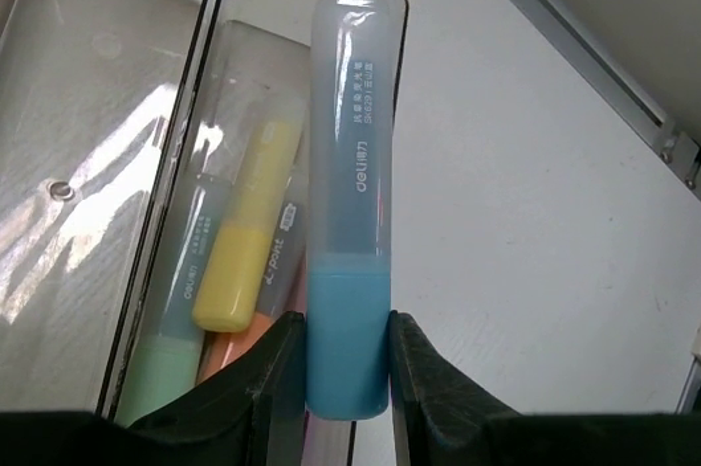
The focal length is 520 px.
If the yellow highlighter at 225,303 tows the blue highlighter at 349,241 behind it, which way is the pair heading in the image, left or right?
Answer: Left
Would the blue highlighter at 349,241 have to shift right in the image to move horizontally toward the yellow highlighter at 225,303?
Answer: No
